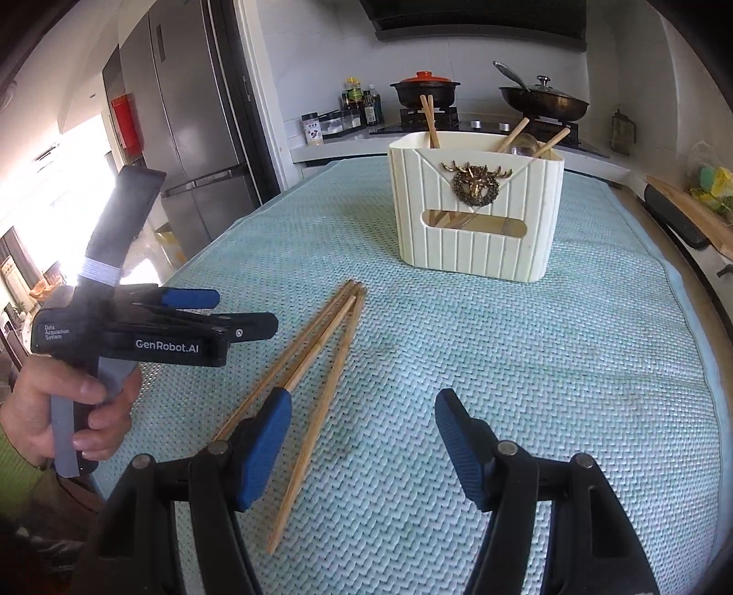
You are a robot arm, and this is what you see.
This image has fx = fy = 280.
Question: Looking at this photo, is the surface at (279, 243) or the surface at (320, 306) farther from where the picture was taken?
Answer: The surface at (279, 243).

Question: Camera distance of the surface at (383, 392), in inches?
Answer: Roughly 7.2 in.

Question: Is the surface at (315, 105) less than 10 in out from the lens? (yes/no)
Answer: No.

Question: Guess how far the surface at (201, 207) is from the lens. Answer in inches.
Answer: Roughly 42.7 in.

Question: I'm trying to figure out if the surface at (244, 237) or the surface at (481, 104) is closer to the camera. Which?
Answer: The surface at (244, 237).

